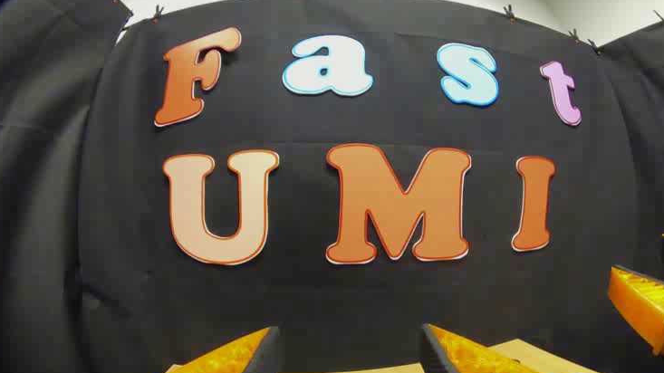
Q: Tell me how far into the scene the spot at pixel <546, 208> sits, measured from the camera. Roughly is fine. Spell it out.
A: Seventy-one centimetres
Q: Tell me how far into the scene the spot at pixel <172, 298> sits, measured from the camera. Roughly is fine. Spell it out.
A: Sixty-nine centimetres
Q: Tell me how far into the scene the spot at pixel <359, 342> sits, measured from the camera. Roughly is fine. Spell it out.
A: Sixty-seven centimetres
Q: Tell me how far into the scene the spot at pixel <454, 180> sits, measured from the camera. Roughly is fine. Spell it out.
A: Seventy-two centimetres
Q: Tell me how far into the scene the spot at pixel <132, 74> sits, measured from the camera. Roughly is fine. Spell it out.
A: Eighty centimetres
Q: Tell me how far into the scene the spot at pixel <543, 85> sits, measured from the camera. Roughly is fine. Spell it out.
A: Seventy-seven centimetres
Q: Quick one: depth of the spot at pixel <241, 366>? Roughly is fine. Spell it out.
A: Ten centimetres
